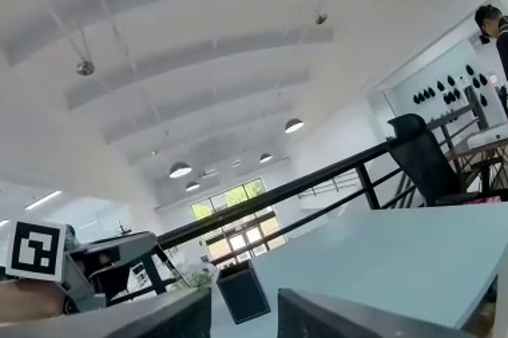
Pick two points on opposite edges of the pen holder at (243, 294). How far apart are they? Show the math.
Physical span ≈ 8.7 cm
Edge pixels: (224, 299), (259, 284)
Apparent span = √((259 - 224)² + (299 - 284)²) = 38 px
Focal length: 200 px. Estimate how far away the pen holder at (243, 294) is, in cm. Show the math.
Depth = focal length × physical span / apparent span = 200 × 8.7 / 38 = 45.8 cm
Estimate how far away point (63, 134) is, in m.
3.050
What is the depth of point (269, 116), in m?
6.179
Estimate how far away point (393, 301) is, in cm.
29.7
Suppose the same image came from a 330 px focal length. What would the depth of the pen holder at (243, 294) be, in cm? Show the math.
Depth = focal length × physical span / apparent span = 330 × 8.7 / 38 = 75.6 cm
